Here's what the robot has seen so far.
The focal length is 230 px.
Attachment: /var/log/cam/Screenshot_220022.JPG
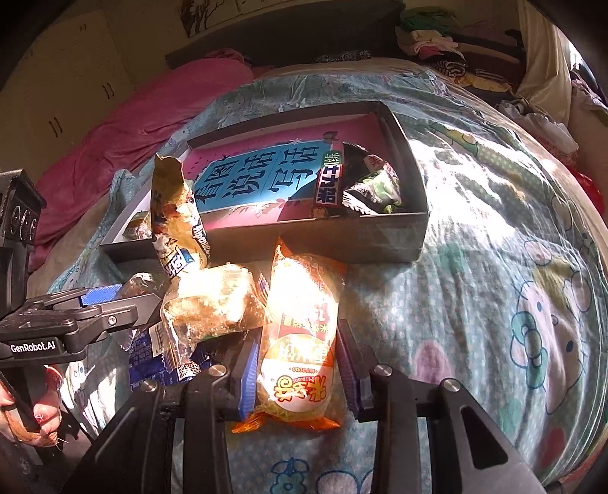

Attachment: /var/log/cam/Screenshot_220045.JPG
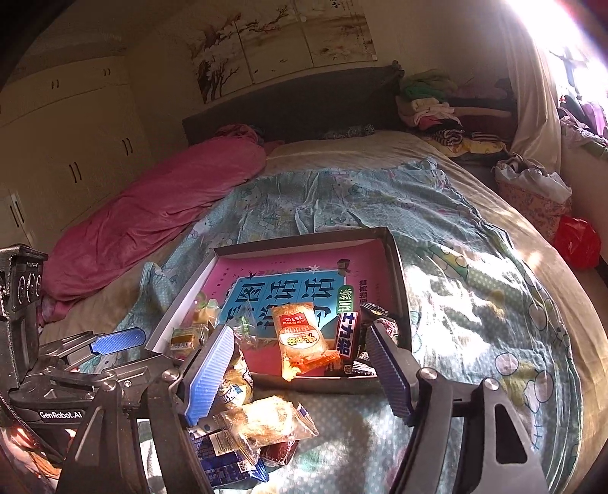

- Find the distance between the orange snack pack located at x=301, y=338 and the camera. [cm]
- 19.8 cm
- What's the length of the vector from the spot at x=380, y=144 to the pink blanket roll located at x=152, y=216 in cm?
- 109.4 cm
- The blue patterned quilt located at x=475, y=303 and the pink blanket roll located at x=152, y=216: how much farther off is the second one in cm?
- 39.9 cm
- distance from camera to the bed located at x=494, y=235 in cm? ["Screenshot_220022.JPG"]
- 12.8 cm
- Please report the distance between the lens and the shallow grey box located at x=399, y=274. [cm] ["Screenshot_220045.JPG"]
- 24.9 cm
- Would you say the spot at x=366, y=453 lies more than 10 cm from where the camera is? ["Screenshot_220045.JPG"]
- Yes
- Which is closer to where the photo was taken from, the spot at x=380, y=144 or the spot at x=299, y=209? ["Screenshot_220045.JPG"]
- The spot at x=299, y=209
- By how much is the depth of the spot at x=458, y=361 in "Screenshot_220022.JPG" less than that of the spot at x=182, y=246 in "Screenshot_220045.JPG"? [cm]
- 43.0 cm
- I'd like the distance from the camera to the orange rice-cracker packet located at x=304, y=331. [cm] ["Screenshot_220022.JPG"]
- 10.1 cm
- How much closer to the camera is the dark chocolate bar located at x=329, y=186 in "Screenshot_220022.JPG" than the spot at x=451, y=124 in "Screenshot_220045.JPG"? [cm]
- 92.7 cm
